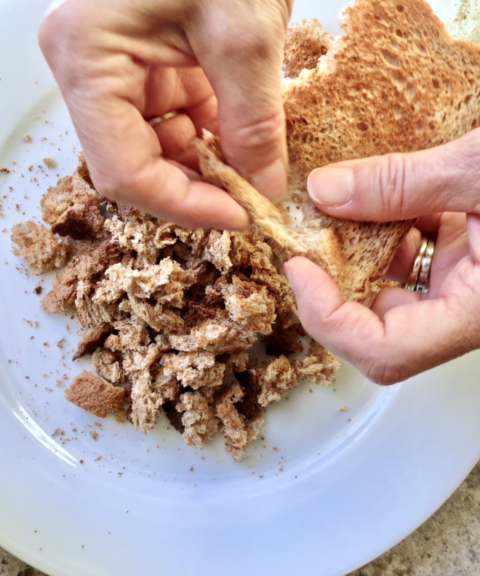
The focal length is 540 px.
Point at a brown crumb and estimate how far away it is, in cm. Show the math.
Position in the image: (95, 394)
Opposite edges: (70, 385), (123, 404)
Size in pixels = sqrt((123 - 70)^2 + (404 - 385)^2) = 56 px
Actual size ≈ 1.8 cm
Distance from the camera = focal length * actual size / size in pixels = 540 * 1.8 / 56 = 17.4 cm
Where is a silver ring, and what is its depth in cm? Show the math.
Position in the image: (421, 266)
Opposite edges: (414, 291), (429, 238)
Size in pixels = sqrt((429 - 414)^2 + (291 - 238)^2) = 55 px
Actual size ≈ 1.6 cm
Distance from the camera = focal length * actual size / size in pixels = 540 * 1.6 / 55 = 15.7 cm
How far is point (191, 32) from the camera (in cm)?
11.4
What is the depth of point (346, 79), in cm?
13.7
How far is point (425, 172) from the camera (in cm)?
12.5
